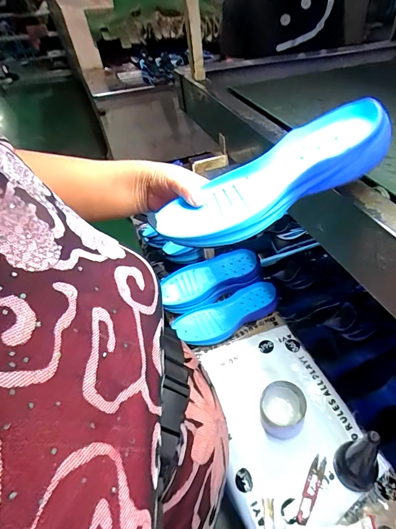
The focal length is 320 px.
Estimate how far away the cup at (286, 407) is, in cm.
58.4
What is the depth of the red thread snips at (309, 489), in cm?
51.3
